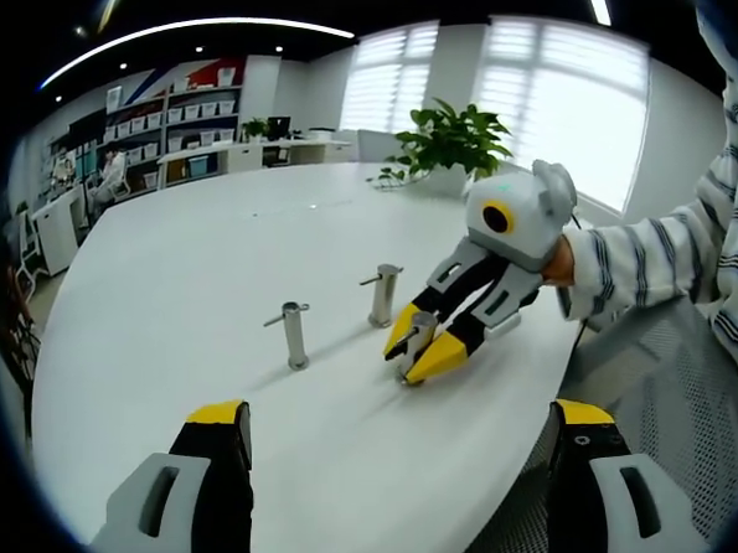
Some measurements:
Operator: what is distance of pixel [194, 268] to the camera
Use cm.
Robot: 32 centimeters
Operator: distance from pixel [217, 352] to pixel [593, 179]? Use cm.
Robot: 260 centimeters
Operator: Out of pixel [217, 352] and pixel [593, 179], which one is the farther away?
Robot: pixel [593, 179]
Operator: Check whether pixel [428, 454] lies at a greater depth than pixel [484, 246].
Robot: no
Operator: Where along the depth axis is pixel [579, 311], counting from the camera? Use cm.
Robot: 19 centimeters
